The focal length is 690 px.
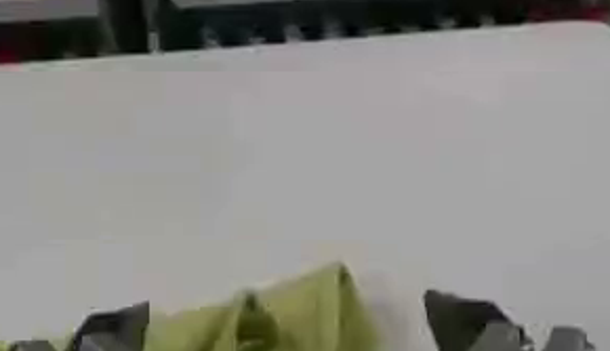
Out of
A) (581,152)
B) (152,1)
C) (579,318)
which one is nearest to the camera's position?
(579,318)

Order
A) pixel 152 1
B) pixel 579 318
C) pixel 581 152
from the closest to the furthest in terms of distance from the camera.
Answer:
pixel 579 318
pixel 581 152
pixel 152 1

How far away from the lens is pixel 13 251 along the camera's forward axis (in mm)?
362

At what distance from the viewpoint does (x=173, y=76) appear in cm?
55.6

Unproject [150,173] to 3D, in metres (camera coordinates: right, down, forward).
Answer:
(-0.097, -0.001, 0.426)

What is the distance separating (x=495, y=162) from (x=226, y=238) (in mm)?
174

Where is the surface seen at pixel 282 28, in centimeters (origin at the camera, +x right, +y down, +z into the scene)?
(-4.2, -26.5, 123.6)

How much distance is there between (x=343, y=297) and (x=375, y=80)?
267 mm

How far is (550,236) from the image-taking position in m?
0.362

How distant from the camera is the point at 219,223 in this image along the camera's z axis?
1.245 ft

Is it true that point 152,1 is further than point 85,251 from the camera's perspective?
Yes

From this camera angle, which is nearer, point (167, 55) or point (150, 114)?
point (150, 114)

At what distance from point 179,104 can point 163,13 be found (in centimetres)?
57.1

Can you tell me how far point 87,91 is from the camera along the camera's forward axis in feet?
1.760

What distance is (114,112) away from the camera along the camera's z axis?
0.501 m

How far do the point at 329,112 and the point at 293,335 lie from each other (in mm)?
231

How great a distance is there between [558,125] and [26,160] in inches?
13.93

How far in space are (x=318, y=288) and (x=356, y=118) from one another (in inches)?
7.89

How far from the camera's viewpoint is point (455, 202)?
389 millimetres

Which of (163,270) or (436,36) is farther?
(436,36)

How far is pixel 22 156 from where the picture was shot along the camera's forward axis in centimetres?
44.8

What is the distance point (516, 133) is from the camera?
457 mm

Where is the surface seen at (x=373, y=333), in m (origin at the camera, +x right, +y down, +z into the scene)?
(0.029, 0.069, 0.304)
